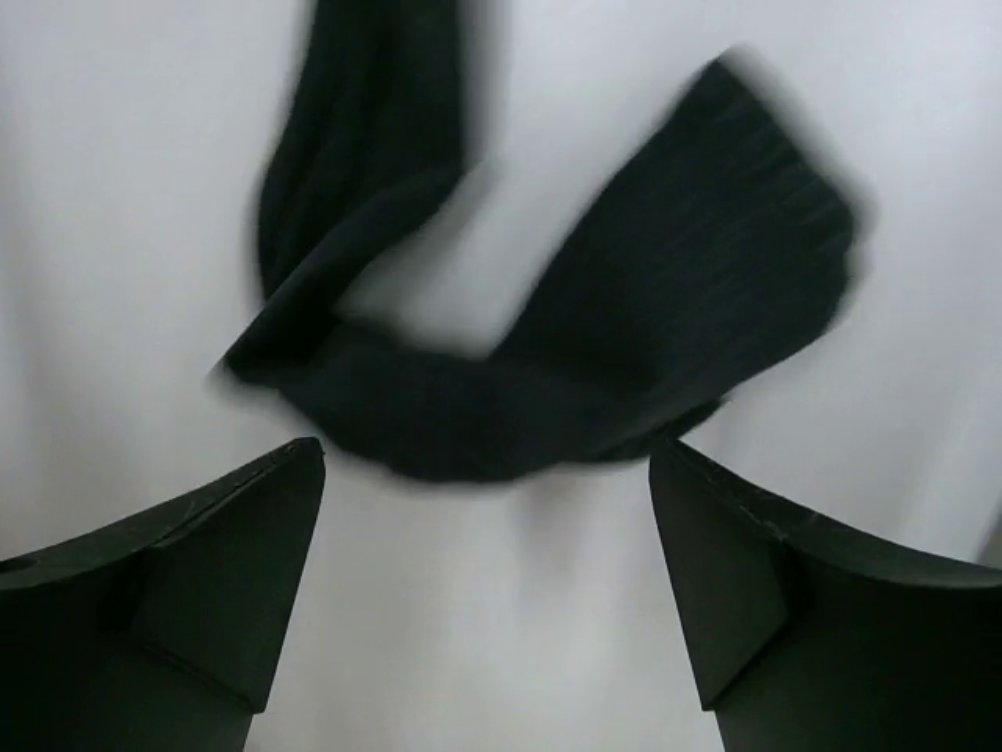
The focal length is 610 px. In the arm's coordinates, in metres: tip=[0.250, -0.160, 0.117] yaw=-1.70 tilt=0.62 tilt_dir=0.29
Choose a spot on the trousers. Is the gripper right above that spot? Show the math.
Trousers: at (515, 376)
Going straight down, the gripper lands at: (558, 350)
Gap right in the image ≈ -0.016 m
Gap up in the image ≈ -0.011 m
Image right, in the arm's axes = (cos(yaw), sin(yaw)) = (cos(-1.70), sin(-1.70)) = (-0.129, -0.992)
Image up, in the arm's axes = (-sin(yaw), cos(yaw)) = (0.992, -0.129)
Move = gap right × image right + gap up × image up = -0.016 × (-0.129, -0.992) + (-0.011) × (0.992, -0.129) = (-0.009, 0.017) m
Goal = tip + move = (0.250, -0.160) + (-0.009, 0.017) = (0.241, -0.143) m
Distance to move = √((-0.009)² + 0.017²) = 0.019 m
Lined up (within 0.02 m)? 0.019 < 0.02, so yes
